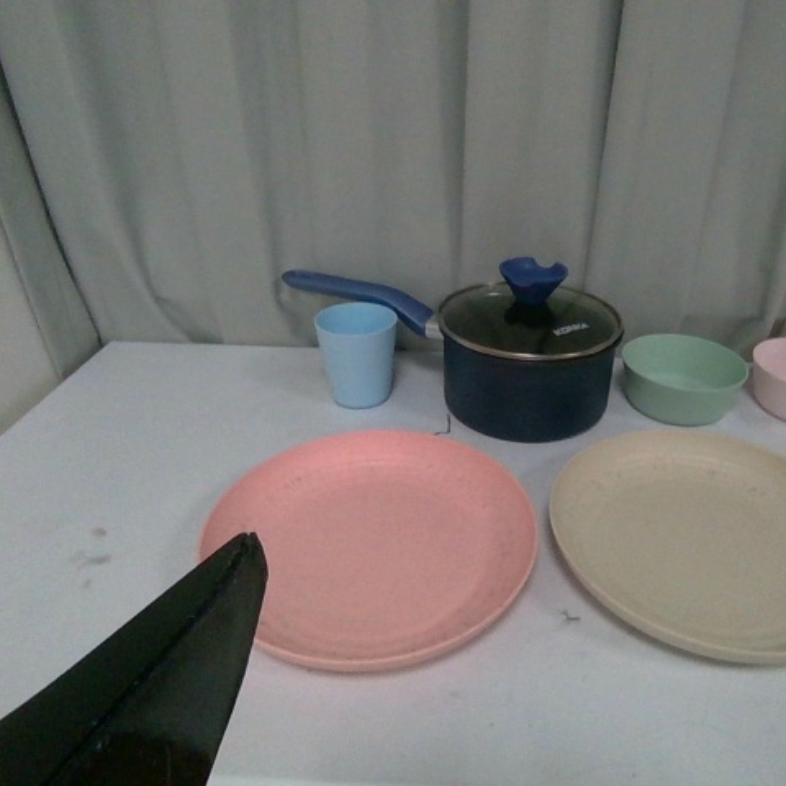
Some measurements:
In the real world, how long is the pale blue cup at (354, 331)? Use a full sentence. From one end to the other, the pale blue cup at (354, 331) is roughly 10.2 centimeters.
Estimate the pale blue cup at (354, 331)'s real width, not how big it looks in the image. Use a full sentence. For the pale blue cup at (354, 331), the width is 6.4 centimeters.
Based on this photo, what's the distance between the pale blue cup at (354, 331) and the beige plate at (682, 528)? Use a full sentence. The pale blue cup at (354, 331) and the beige plate at (682, 528) sit about 34.7 centimeters from each other.
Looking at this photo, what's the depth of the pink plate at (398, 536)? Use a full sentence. The range from the camera to the pink plate at (398, 536) is 46.9 centimeters.
